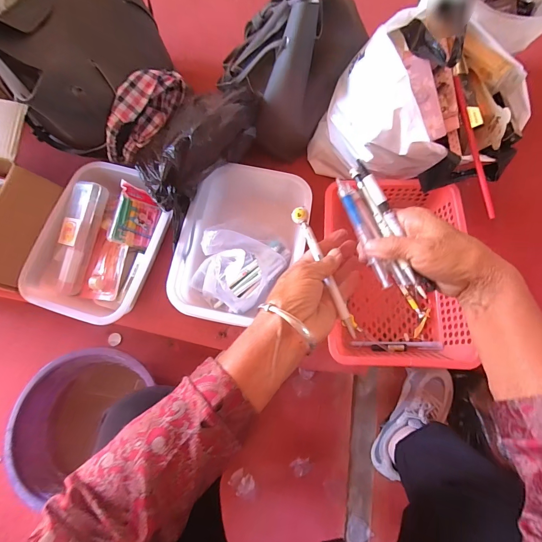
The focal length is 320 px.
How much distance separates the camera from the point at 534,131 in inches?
27.96

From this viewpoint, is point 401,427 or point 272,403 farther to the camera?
point 272,403

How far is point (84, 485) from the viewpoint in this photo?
0.730ft

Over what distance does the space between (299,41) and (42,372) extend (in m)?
0.78

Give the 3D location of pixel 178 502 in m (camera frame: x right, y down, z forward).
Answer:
(-0.067, 0.169, 0.232)

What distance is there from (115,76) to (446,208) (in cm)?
65.1

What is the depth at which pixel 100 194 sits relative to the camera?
23.73 inches

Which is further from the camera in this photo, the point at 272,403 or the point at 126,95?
the point at 272,403

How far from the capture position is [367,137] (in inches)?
20.55

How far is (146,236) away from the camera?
1.972 ft

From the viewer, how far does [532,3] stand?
494mm

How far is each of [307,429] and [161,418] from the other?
52.2 cm

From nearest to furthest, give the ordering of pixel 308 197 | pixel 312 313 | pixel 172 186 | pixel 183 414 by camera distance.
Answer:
pixel 183 414 → pixel 312 313 → pixel 172 186 → pixel 308 197

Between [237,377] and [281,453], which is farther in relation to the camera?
[281,453]

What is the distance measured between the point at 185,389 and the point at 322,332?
126 millimetres

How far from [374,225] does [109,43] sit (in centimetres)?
63.0

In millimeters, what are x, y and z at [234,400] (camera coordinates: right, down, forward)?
(-29, 103, 250)

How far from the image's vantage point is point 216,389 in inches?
9.86

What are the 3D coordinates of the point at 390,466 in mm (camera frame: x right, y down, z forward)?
(223, 363, 588)

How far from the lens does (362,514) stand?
0.63 m

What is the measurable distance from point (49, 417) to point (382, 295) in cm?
74.7

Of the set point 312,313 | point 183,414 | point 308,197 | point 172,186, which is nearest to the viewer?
point 183,414

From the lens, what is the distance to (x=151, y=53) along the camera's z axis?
2.153ft
